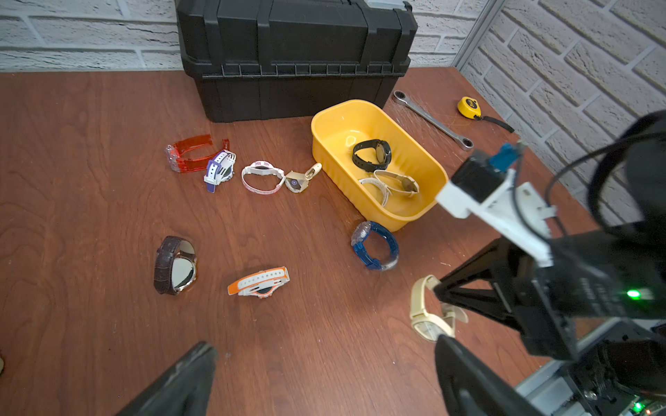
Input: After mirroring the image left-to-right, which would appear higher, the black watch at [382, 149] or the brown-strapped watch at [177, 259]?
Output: the black watch
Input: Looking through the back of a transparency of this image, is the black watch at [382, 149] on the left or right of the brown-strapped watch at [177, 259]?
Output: left
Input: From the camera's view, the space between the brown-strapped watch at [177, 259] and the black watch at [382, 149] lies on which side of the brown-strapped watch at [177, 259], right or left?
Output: right
